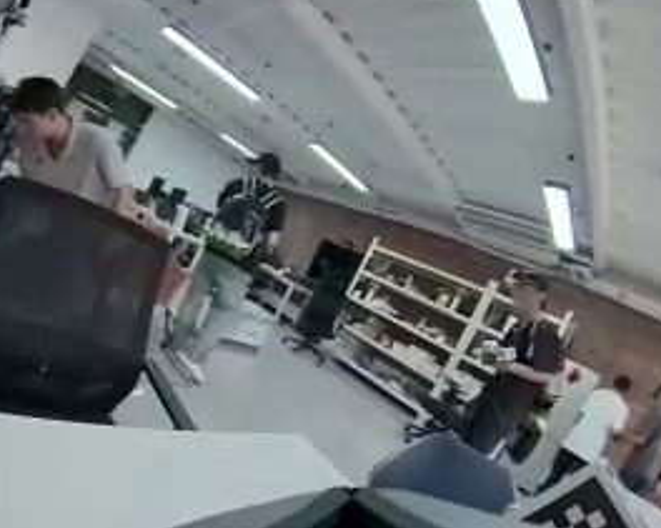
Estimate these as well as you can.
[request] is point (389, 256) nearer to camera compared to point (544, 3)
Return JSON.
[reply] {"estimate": false}
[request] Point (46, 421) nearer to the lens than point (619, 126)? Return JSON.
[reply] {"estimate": true}
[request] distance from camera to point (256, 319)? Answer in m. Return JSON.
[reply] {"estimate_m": 4.0}
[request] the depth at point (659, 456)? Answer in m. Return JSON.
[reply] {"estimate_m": 2.4}
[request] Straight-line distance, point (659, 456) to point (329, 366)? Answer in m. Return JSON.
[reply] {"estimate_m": 3.9}
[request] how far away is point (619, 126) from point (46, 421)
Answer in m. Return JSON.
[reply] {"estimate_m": 3.2}
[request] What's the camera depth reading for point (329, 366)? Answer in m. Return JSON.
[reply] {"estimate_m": 4.9}
